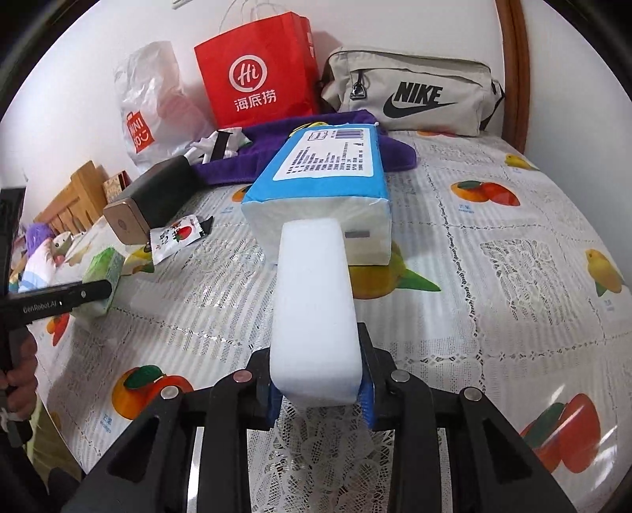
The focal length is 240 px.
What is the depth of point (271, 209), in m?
0.139
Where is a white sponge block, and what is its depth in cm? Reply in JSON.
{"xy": [315, 346], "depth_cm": 8.2}
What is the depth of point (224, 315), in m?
0.150
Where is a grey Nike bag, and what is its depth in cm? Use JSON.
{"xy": [409, 91], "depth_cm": 33.0}
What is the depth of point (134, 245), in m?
0.247
